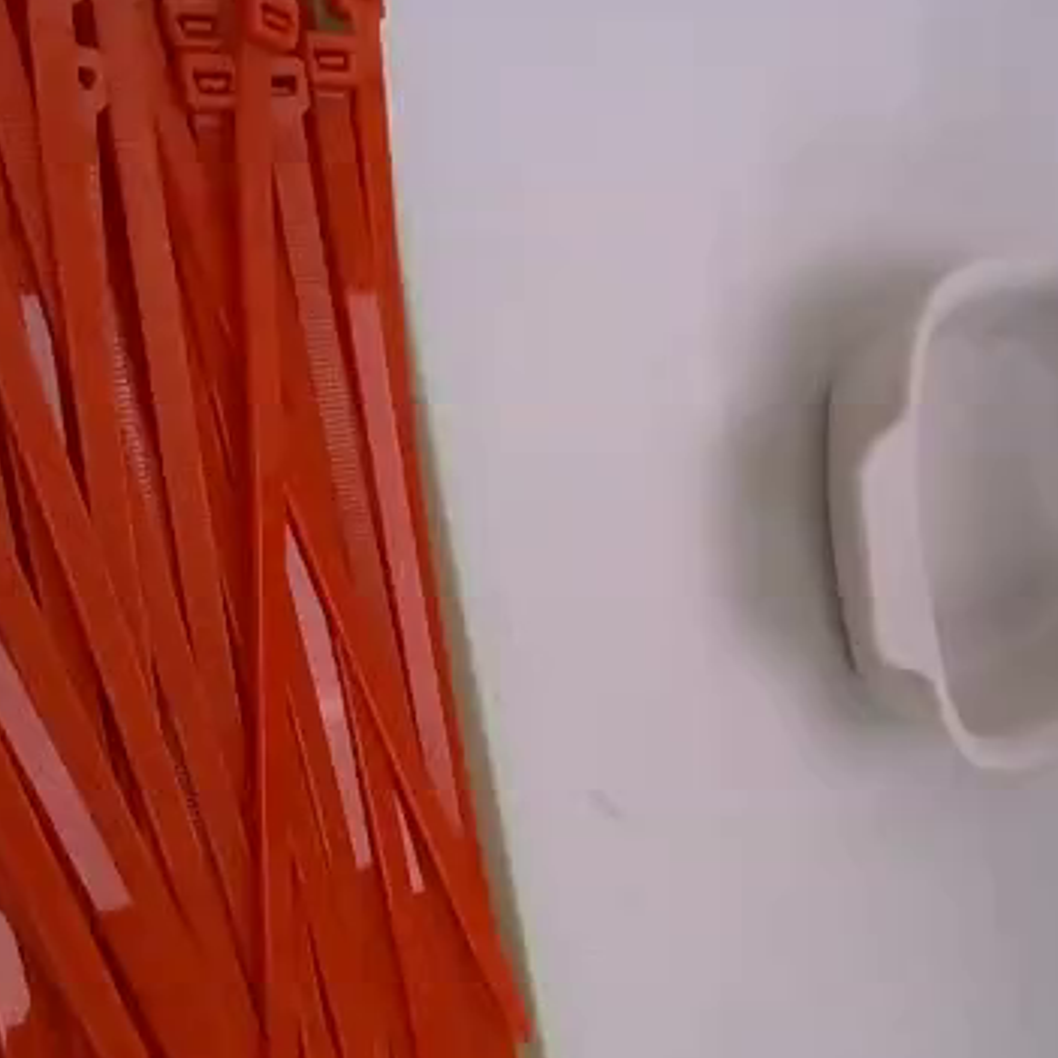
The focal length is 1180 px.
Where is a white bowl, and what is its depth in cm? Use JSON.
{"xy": [1017, 423], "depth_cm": 42.0}
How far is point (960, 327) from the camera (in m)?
0.37
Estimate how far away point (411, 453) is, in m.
0.22
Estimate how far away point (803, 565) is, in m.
0.33
